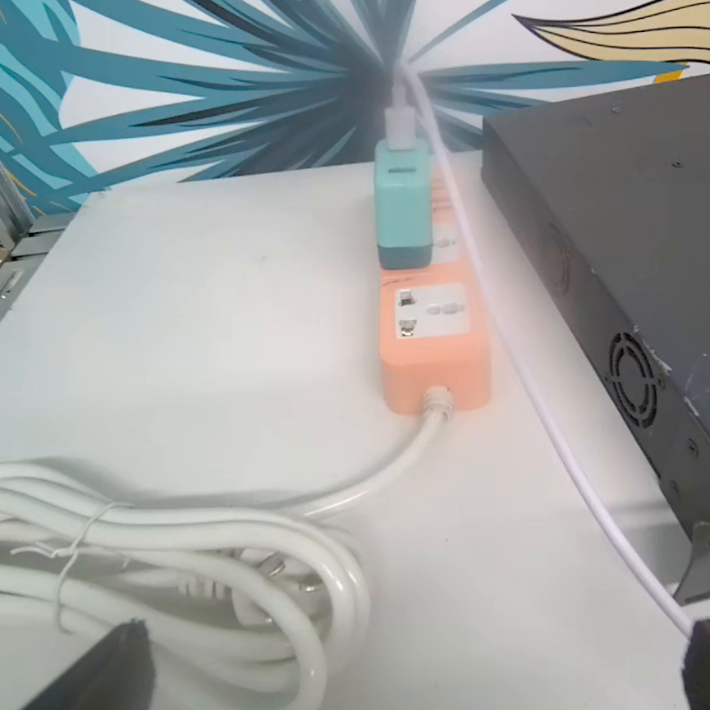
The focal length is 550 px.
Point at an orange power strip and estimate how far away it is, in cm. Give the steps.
Pixel: (430, 300)
Edges: (380, 298), (477, 289)
Apparent span = sqrt((477 - 380)^2 + (298 - 289)^2) = 97 px
Physical span: about 4.6 cm
Distance = focal length * physical span / apparent span = 550 * 4.6 / 97 = 26.1 cm
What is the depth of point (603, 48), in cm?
40.3
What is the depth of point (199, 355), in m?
0.289
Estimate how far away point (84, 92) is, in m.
0.393
